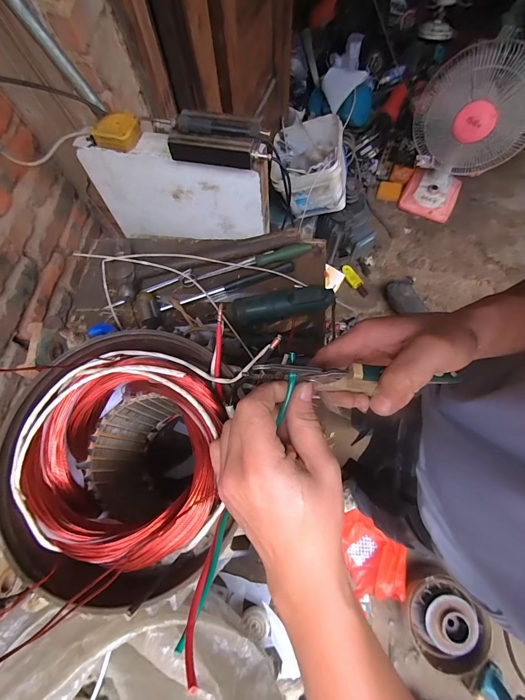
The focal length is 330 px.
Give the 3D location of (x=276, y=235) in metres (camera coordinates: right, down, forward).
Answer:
(0.026, -0.210, 0.599)

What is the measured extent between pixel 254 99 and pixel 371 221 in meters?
0.759

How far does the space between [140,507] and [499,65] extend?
4.992 feet

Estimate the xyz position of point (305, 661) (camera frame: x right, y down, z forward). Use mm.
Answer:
(27, 197, 207)

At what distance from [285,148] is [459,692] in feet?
6.085

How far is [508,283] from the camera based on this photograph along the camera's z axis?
4.800ft

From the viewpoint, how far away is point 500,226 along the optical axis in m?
1.476

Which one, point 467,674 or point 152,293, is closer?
point 152,293

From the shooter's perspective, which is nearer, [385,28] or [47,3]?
[47,3]

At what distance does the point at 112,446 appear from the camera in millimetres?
368

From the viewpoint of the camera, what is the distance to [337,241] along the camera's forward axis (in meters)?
1.299

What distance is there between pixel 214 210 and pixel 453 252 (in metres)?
1.239

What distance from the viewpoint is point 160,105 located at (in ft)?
2.638

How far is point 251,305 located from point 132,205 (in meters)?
0.396

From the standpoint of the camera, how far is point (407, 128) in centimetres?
156.3

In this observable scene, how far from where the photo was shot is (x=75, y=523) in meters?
0.255

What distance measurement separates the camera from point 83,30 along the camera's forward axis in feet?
1.913

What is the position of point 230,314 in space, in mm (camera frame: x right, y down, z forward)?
(-54, -61, 554)

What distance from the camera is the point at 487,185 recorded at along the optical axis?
151.5 cm

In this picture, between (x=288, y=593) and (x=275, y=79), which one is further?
(x=275, y=79)

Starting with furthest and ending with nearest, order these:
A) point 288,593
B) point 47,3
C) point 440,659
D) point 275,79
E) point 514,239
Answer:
point 514,239, point 275,79, point 440,659, point 47,3, point 288,593

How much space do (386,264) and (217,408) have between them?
4.597 feet

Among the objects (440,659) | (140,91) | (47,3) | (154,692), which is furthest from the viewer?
(440,659)
